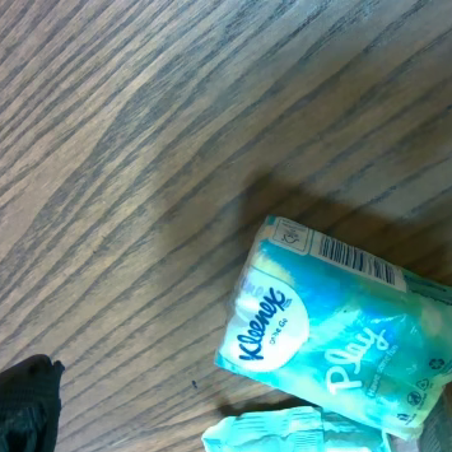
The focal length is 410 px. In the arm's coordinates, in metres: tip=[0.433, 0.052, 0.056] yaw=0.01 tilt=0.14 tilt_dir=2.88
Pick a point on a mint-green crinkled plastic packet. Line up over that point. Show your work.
Mint-green crinkled plastic packet: at (350, 332)
Where the gripper would land: (287, 312)
Offset right in the picture ≈ 0.019 m
Offset up in the picture ≈ -0.004 m
Picture right, in the arm's axes = (cos(yaw), sin(yaw)) = (cos(0.01), sin(0.01)) = (1.000, 0.010)
Picture up, in the arm's axes = (-sin(yaw), cos(yaw)) = (-0.010, 1.000)
Move = offset right × picture right + offset up × picture up = 0.019 × (1.000, 0.010) + (-0.004) × (-0.010, 1.000) = (0.019, -0.004) m
New position = tip + move = (0.433, 0.052) + (0.019, -0.004) = (0.452, 0.048) m
Length of the move = √(0.019² + (-0.004)²) = 0.019 m
Lined up before the move (within 0.02 m)? 0.019 < 0.02, so yes
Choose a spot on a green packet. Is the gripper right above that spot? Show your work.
Green packet: at (306, 432)
Where the gripper would land: (287, 312)
Offset right in the picture ≈ 0.006 m
Offset up in the picture ≈ -0.084 m
Picture right, in the arm's axes = (cos(yaw), sin(yaw)) = (cos(0.01), sin(0.01)) = (1.000, 0.010)
Picture up, in the arm's axes = (-sin(yaw), cos(yaw)) = (-0.010, 1.000)
Move = offset right × picture right + offset up × picture up = 0.006 × (1.000, 0.010) + (-0.084) × (-0.010, 1.000) = (0.007, -0.084) m
New position = tip + move = (0.433, 0.052) + (0.007, -0.084) = (0.440, -0.032) m
Length of the move = √(0.007² + (-0.084)²) = 0.084 m
Lined up (within 0.02 m)? 0.084 ≥ 0.02, so no
